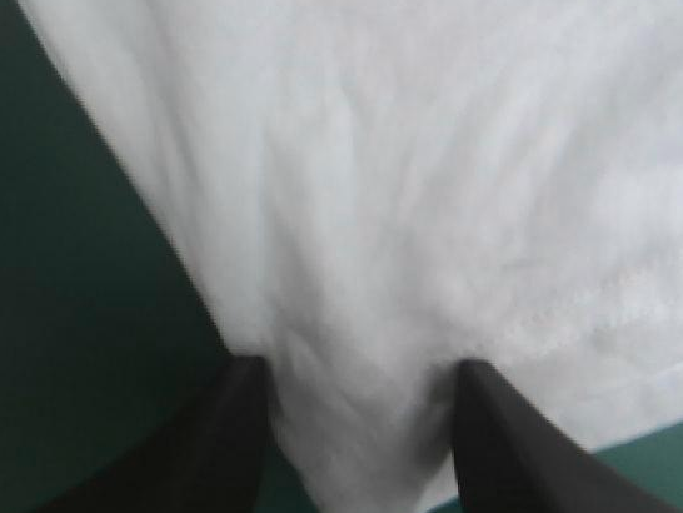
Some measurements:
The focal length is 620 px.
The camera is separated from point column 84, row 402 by 12.5 centimetres.
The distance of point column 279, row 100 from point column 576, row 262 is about 6.0 centimetres.
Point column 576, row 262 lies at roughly 11.2 centimetres from the camera.
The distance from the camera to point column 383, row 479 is 12.7 centimetres.
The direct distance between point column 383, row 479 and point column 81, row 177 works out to 8.2 centimetres.
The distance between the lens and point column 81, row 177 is 10.9 centimetres.
